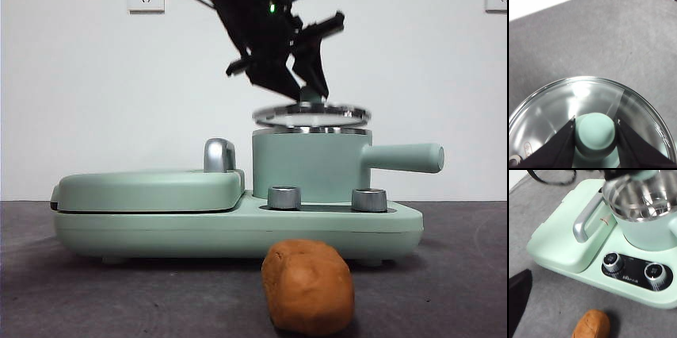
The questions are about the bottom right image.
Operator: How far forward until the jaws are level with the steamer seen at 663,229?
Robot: Approx. 232 mm.
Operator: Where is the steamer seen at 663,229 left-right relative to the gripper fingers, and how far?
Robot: From here, 83 mm to the right.
